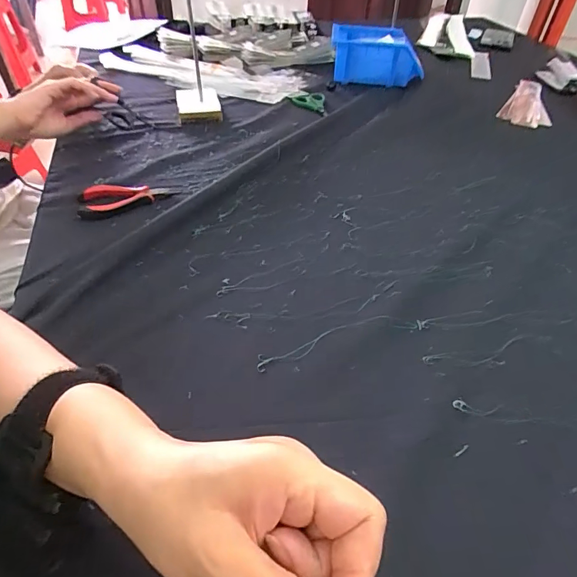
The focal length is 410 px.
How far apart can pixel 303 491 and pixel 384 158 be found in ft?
1.839

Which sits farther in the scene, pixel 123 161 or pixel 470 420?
pixel 123 161

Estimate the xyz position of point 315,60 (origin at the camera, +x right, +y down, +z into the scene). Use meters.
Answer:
(0.057, -0.483, 0.873)

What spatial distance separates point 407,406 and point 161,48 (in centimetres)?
89.7

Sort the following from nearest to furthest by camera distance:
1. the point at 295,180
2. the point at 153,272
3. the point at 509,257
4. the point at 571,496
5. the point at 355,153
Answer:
the point at 571,496
the point at 153,272
the point at 509,257
the point at 295,180
the point at 355,153

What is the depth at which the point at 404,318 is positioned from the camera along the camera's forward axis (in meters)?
0.391

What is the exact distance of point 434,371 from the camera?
0.353 metres

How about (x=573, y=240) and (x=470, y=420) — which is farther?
(x=573, y=240)

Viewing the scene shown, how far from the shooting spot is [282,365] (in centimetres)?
35.3

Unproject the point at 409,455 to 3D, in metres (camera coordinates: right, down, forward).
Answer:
(0.090, 0.123, 0.306)

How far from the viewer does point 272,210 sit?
51.6 cm

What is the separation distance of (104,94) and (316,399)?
1.597ft

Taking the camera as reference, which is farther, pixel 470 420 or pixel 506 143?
pixel 506 143

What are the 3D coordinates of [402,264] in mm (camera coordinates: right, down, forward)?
(123, -26, 447)

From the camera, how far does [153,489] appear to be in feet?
0.571

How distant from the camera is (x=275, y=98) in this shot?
763 mm

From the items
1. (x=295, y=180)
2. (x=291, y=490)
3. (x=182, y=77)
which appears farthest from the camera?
(x=182, y=77)

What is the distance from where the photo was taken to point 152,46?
90.4 cm

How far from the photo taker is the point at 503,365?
36.0cm

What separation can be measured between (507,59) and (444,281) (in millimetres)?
815

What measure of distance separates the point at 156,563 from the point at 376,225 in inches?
16.31

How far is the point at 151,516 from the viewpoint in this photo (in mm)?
171

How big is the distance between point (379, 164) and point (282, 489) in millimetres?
537
